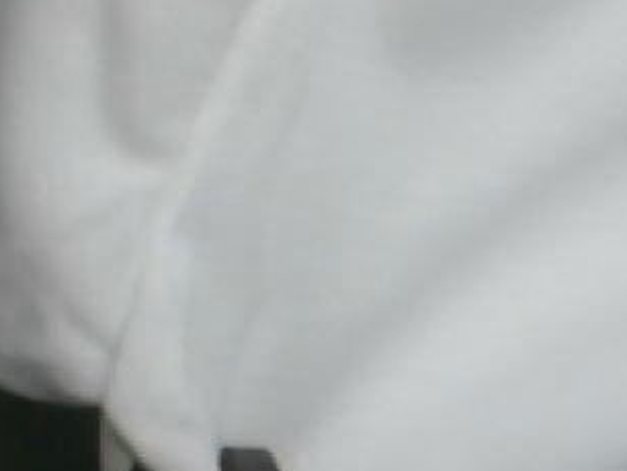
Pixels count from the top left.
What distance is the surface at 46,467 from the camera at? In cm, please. 21.0 cm
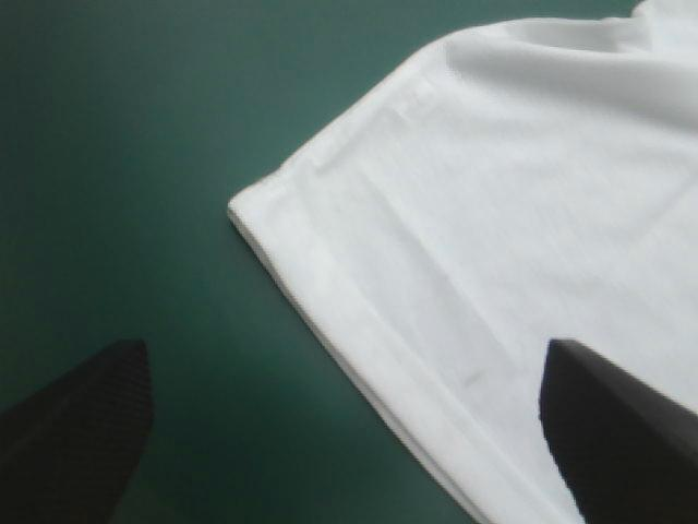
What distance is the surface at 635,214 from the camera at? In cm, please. 24.1 cm
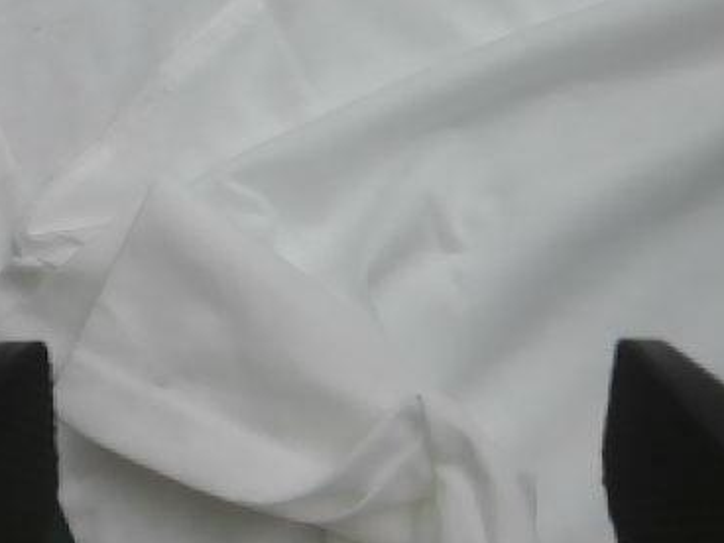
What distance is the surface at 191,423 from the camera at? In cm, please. 30.5 cm
